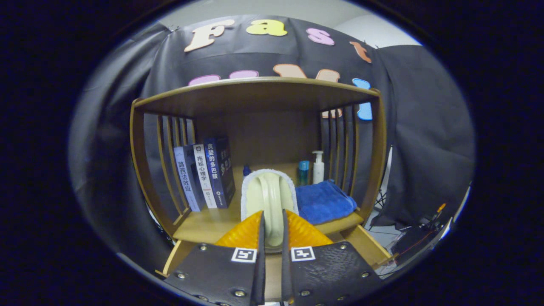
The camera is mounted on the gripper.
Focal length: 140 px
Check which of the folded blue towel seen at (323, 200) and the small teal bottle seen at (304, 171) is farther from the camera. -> The small teal bottle.
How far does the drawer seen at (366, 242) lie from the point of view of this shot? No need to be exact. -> 25 cm.
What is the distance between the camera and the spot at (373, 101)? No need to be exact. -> 24 cm.
